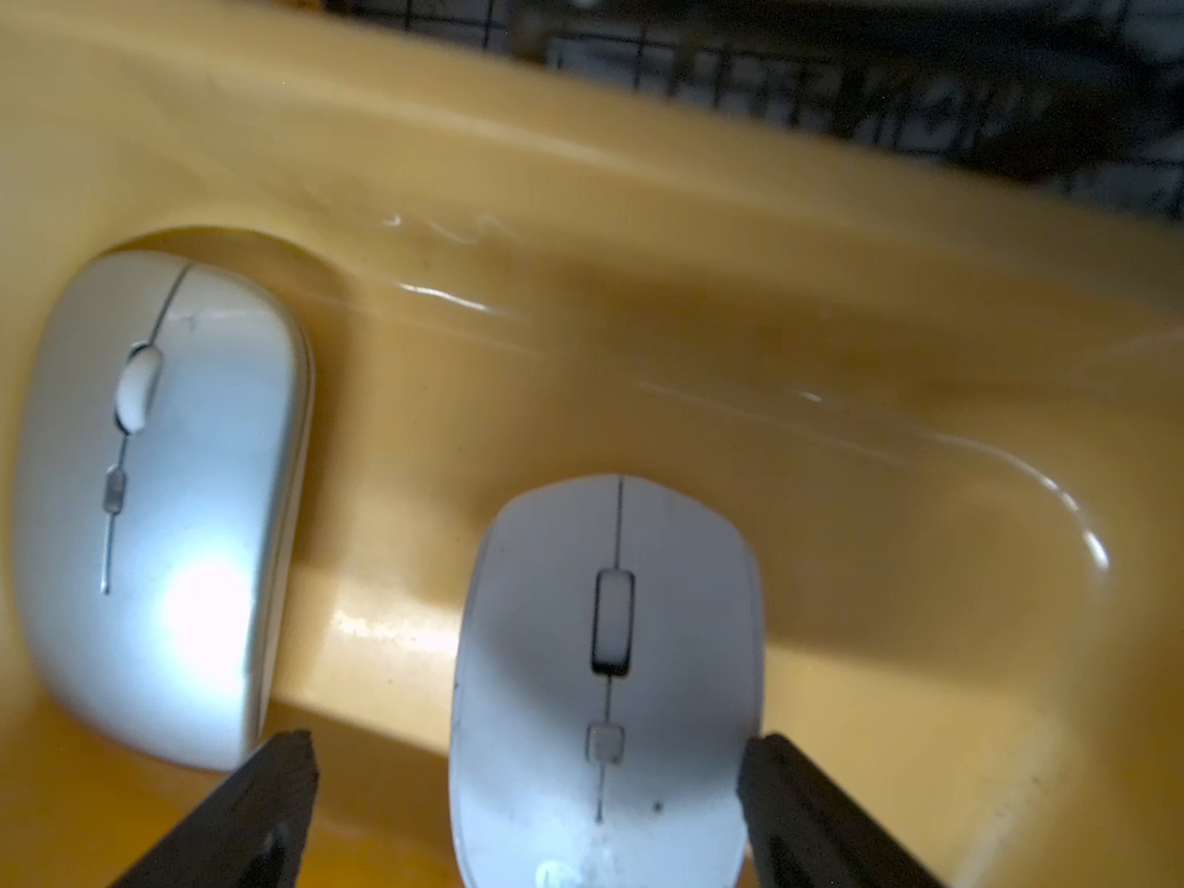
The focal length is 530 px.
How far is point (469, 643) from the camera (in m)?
0.097
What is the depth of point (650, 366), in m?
0.105
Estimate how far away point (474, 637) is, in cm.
9.7
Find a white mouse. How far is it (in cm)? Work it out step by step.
Pixel: (611, 657)
Edge pixels: (454, 699), (759, 722)
Size in pixels = √((759 − 454)² + (722 − 699)²) = 306 px
Physical size ≈ 5.5 cm
Distance = focal length × physical size / size in pixels = 530 × 5.5 / 306 = 9.5 cm
